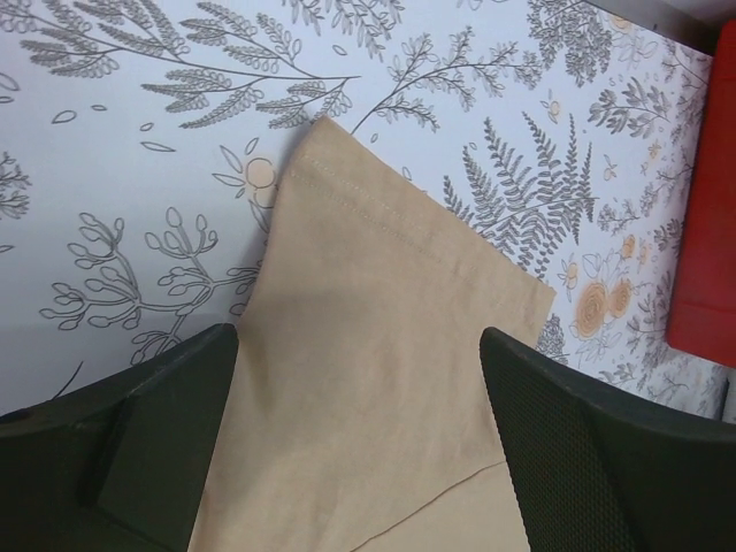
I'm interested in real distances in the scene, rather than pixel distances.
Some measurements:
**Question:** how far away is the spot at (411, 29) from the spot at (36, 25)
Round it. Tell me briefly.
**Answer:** Somewhere around 5 inches.

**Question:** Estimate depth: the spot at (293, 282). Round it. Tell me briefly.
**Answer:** Approximately 7 inches.

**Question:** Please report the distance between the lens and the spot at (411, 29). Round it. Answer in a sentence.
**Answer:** I'd estimate 7 inches.

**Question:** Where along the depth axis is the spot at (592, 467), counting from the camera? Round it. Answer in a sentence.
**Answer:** It's roughly 3 inches from the lens.

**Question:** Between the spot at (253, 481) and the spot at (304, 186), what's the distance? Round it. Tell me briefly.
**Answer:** ~5 inches

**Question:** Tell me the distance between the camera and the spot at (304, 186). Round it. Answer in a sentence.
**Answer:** Its depth is about 6 inches.

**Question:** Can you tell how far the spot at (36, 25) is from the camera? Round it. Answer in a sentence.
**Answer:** Its depth is about 4 inches.

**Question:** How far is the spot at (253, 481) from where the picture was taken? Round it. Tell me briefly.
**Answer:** 7 inches from the camera.

